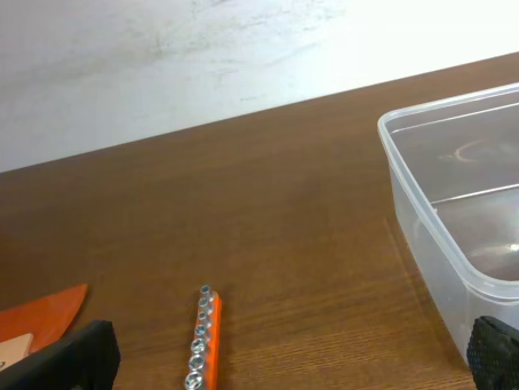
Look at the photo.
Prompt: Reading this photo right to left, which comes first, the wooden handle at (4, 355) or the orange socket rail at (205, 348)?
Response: the orange socket rail

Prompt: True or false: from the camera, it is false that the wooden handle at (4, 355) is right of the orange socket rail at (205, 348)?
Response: true

